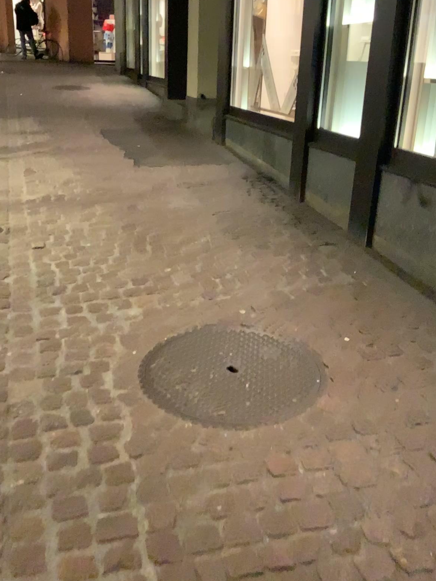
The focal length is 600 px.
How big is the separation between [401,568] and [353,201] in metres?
2.58

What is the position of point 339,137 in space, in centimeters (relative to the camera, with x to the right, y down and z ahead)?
(83, -104, 406)

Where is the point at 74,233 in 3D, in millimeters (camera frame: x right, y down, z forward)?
(-889, -356, 3704)

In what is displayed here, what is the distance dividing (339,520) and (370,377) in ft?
2.54

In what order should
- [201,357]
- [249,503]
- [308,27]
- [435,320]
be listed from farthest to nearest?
[308,27] → [435,320] → [201,357] → [249,503]

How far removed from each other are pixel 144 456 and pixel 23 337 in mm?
915

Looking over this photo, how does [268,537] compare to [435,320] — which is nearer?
[268,537]

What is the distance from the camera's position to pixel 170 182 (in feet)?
16.0

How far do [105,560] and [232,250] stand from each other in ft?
7.33

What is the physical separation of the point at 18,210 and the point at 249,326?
2162 millimetres

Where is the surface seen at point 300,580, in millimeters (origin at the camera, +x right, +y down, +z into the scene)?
(203, 714, 1499)

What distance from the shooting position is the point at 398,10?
3.16m

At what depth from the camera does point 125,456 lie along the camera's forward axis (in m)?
1.89

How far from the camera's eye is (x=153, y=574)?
59.1 inches

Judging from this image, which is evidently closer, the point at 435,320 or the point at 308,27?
the point at 435,320

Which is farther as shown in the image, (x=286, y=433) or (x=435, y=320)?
(x=435, y=320)

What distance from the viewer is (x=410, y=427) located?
205 centimetres

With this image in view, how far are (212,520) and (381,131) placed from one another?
8.37ft

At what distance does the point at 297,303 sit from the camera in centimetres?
289

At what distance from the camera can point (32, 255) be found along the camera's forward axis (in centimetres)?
334

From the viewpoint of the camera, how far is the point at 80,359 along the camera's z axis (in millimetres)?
2395

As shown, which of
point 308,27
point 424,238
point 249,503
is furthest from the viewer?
point 308,27

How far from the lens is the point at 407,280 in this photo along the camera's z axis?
10.5 ft
